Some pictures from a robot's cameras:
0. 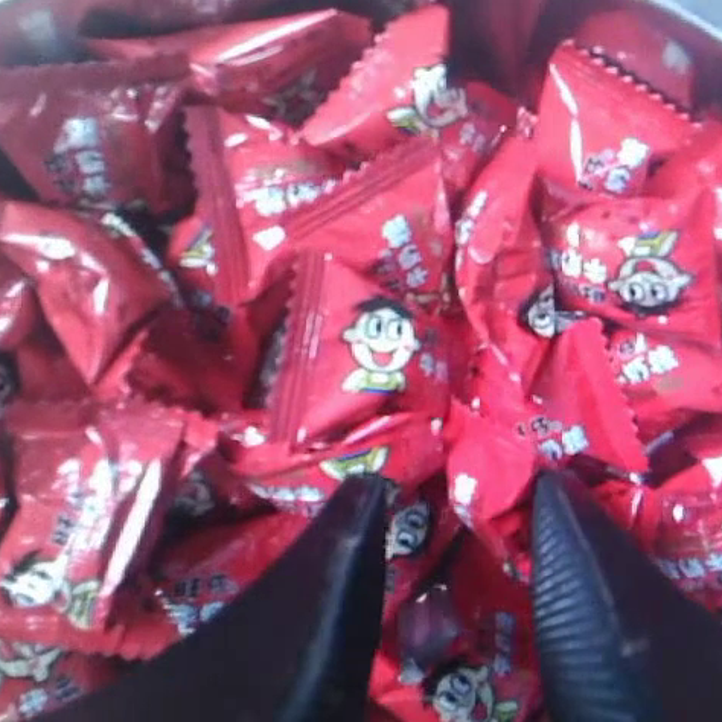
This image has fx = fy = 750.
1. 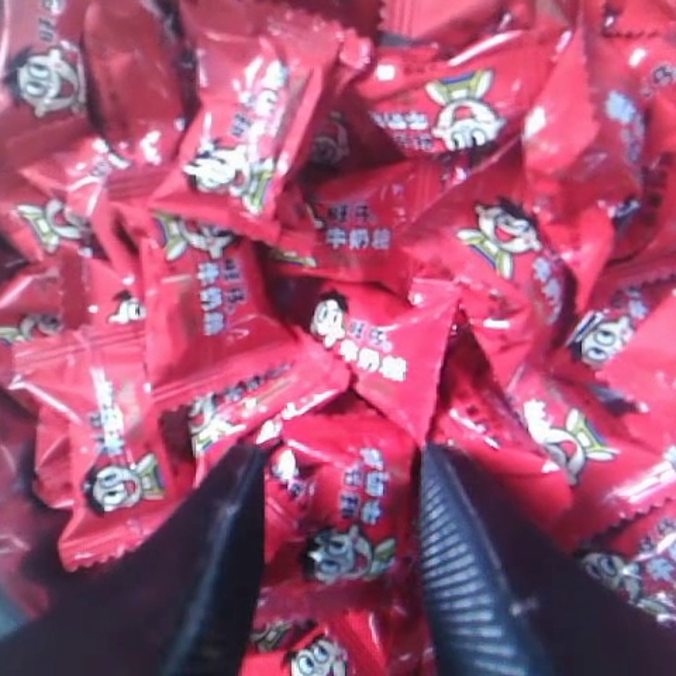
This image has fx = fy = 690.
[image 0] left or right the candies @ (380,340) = Left
